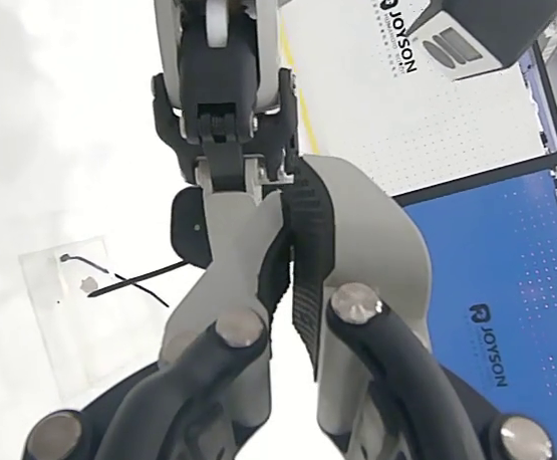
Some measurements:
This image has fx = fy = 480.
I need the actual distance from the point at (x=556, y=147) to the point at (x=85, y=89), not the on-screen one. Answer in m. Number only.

1.78

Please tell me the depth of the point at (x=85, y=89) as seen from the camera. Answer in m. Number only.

0.35

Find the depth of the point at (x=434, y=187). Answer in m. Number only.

1.83

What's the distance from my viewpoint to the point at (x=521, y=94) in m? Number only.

1.66

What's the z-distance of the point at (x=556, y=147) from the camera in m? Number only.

1.69

